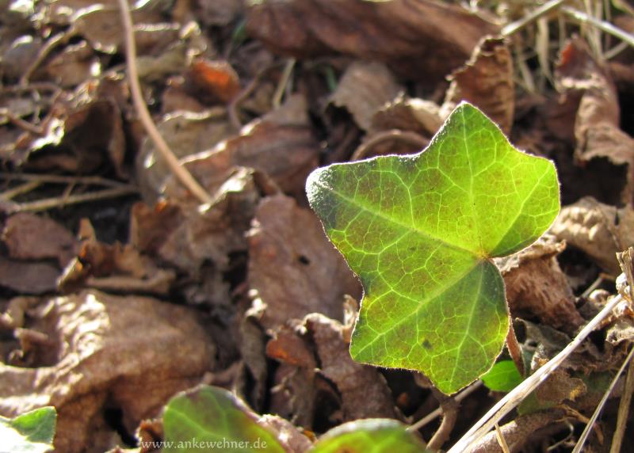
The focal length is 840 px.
Find the distance between the dry brown leaf at pixel column 264, row 151 and the camera. (Unit: mm) Digits only.
176

